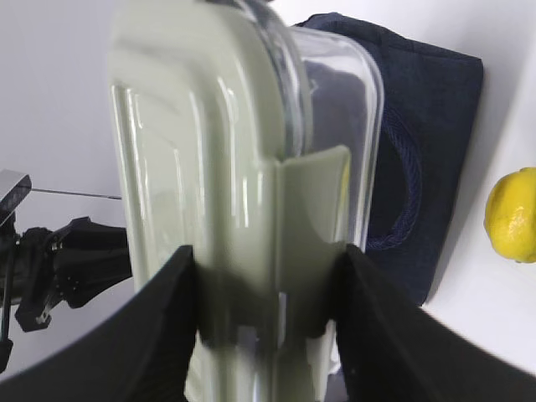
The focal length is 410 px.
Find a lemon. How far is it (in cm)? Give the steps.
Pixel: (512, 214)
Opposite edges: (510, 174), (510, 259)
Apparent span = 259 - 174 = 85 px
Real span ≈ 6.2 cm
Depth = focal length * real span / apparent span = 410 * 6.2 / 85 = 29.9 cm
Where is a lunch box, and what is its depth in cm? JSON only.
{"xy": [227, 167], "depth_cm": 9.2}
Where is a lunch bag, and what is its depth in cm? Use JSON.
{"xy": [427, 126], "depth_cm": 34.5}
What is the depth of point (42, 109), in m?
0.86
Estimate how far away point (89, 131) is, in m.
0.91
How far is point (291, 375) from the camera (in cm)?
10.5
